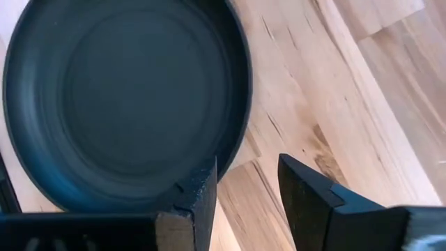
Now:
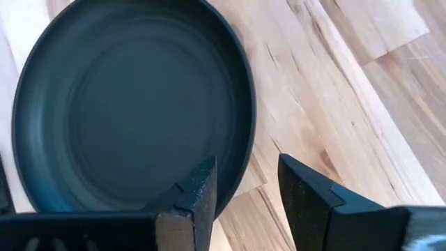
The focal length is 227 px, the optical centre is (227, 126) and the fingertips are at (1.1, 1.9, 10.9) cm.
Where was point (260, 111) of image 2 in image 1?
[255, 86]
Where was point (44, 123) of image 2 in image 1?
[37, 95]
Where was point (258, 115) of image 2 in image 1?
[253, 90]
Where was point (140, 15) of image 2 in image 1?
out of view
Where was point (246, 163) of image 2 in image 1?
[241, 139]
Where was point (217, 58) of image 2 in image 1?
[214, 32]
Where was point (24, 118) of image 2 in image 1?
[16, 87]
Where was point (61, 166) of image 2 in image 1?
[57, 140]
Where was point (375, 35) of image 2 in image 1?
[371, 10]
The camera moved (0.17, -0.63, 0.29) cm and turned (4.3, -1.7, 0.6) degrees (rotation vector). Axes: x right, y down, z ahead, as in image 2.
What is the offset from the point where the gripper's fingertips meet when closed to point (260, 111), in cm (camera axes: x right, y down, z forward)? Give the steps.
Match in image 1: (255, 86)
Lens distortion: small
With the camera's turn undone = (255, 86) rotated by (-4.3, 1.7, -0.6) degrees = (261, 103)
Parallax in y = 103 - 111 = -8 px, too small to triangulate
Depth by eye ~ 16.2 cm
Right of the camera = (x - centre x) * depth / focal length = (260 - 227) * 16.2 / 227 = 2.4 cm
Down from the camera = (y - centre y) * depth / focal length = (111 - 126) * 16.2 / 227 = -1.1 cm
From the fingertips = (right, down, depth) - fingertips = (2.4, -1.1, 16.2) - (1.1, 1.9, 10.9) = (1.3, -3.0, 5.3) cm
Between the fingers? no
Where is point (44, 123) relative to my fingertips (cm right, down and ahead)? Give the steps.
Match in image 1: (37, 95)
Lens distortion: small
With the camera's turn undone = (37, 95) rotated by (-4.3, 1.7, -0.6) degrees = (49, 115)
Parallax in y = 115 - 123 = -8 px, too small to triangulate
Depth by eye ~ 18.8 cm
Right of the camera ~ -15.3 cm
Down from the camera ~ -0.3 cm
From the fingertips = (right, down, depth) - fingertips = (-15.3, -0.3, 18.8) - (1.1, 1.9, 10.9) = (-16.4, -2.2, 7.9) cm
Between the fingers? no
